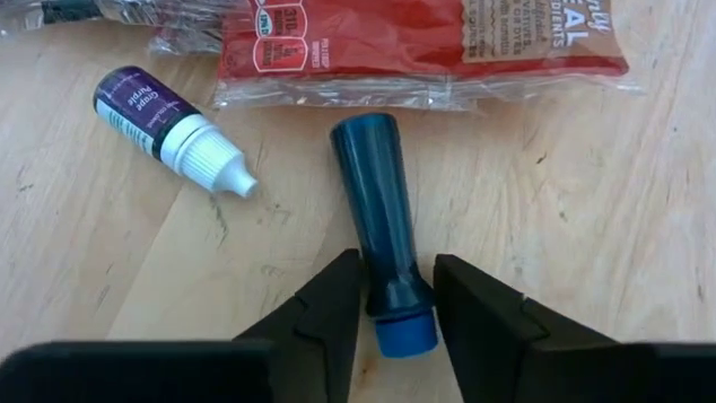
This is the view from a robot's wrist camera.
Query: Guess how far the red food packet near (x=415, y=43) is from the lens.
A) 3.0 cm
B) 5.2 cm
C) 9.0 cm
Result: C
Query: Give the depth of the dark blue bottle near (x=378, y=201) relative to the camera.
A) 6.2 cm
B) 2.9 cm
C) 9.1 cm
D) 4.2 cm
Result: C
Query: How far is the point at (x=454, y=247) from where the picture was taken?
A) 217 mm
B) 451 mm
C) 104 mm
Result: C
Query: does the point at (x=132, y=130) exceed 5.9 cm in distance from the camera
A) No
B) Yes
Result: B
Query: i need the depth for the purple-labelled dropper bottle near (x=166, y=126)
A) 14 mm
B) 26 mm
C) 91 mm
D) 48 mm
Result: C
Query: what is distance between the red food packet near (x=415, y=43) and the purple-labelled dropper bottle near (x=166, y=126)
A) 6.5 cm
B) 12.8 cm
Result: A
